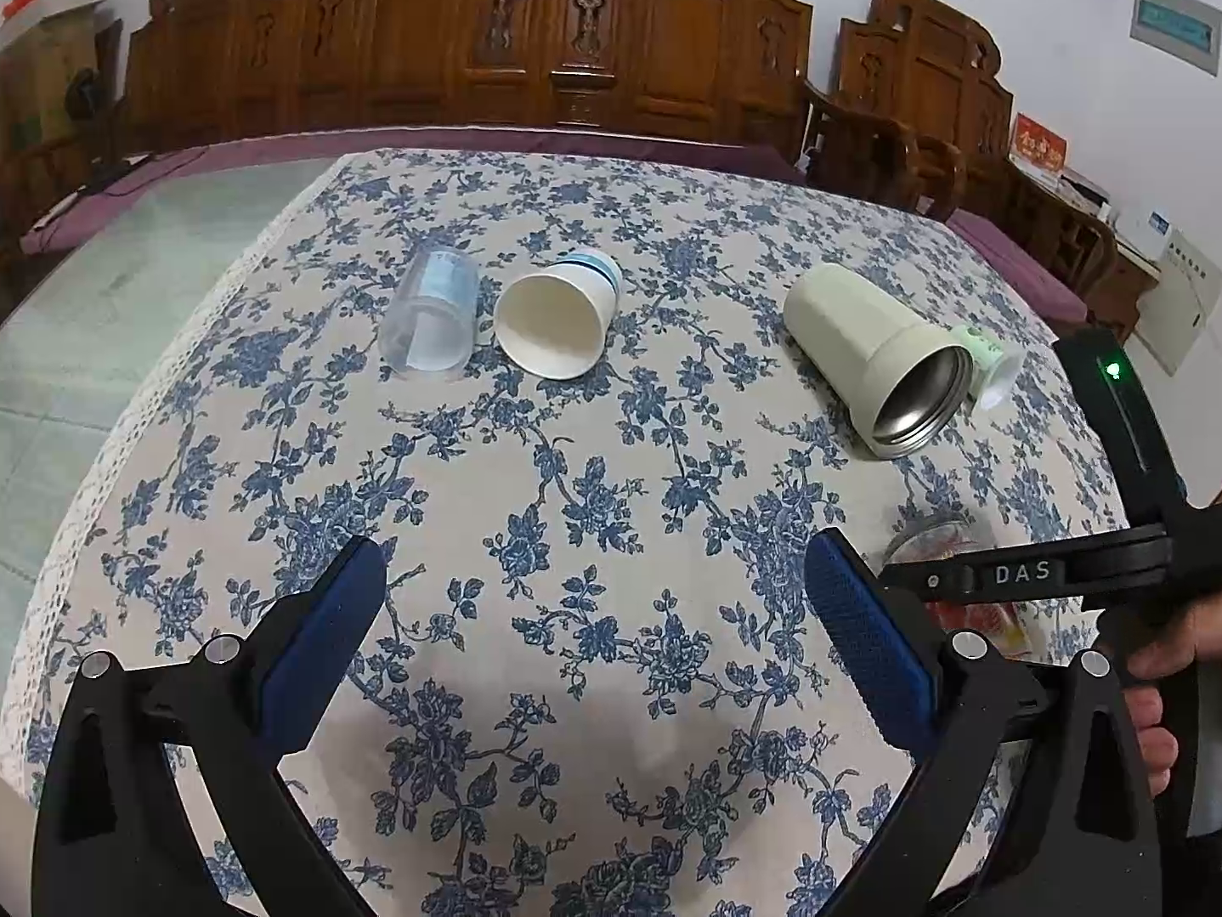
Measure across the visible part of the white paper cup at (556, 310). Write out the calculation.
Real span ≈ 6.9 cm
Opposite edges: (502, 294), (609, 326)
Apparent span = √((609 − 502)² + (326 − 294)²) = 112 px
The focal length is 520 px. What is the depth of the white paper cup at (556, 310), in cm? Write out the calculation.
Depth = focal length × real span ÷ apparent span = 520 × 6.9 ÷ 112 = 32.0 cm
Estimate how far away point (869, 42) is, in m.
1.102
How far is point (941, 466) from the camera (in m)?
0.308
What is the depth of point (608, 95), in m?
1.183
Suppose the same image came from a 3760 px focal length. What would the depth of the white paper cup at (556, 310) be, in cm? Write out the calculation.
Depth = focal length × real span ÷ apparent span = 3760 × 6.9 ÷ 112 = 231.6 cm
